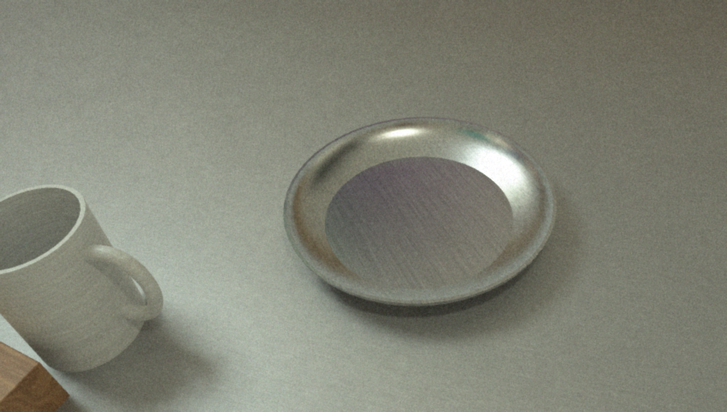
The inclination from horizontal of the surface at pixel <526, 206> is 30°.
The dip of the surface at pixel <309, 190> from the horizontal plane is 37°.
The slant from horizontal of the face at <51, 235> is 90°.
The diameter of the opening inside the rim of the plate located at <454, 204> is 20 centimeters.
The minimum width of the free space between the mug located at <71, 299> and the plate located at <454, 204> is 9 centimeters.
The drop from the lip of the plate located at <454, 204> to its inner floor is 2 centimeters.
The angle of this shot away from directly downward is 47°.
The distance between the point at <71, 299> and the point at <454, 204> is 28 centimeters.
